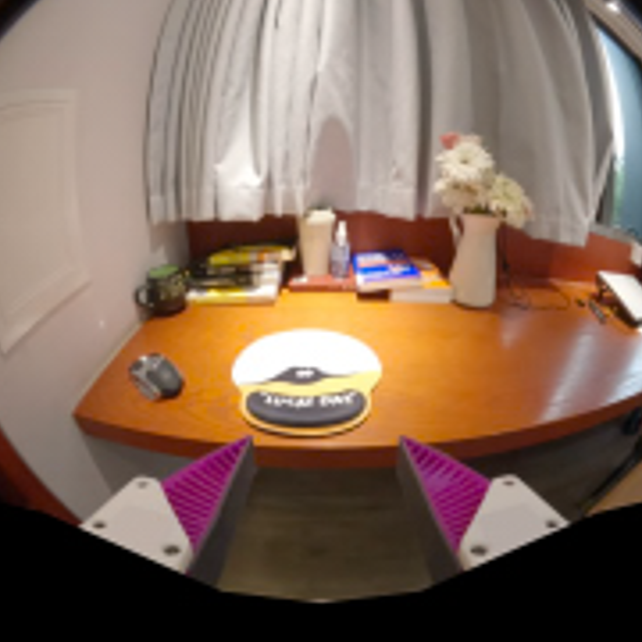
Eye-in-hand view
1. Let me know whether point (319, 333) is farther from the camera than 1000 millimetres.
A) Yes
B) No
B)
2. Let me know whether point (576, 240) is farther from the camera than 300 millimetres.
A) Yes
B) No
A)
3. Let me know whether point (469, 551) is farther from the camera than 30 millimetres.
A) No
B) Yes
B)
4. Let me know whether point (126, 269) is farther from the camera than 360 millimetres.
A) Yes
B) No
A)
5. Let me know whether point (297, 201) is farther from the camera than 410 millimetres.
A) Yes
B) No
A)
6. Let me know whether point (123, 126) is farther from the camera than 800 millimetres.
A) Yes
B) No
B)
